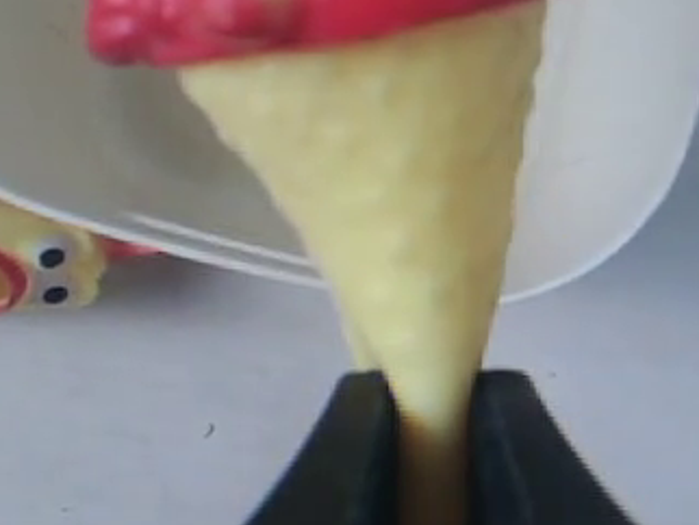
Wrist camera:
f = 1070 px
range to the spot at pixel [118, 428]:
36.5cm
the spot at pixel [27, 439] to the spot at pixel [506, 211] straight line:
29.7cm
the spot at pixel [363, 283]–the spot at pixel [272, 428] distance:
27.3cm
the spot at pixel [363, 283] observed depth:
9.8cm
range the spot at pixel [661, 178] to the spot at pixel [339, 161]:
14.3cm
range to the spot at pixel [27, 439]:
36.5cm
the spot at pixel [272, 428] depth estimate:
36.5cm
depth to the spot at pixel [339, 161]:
9.0cm
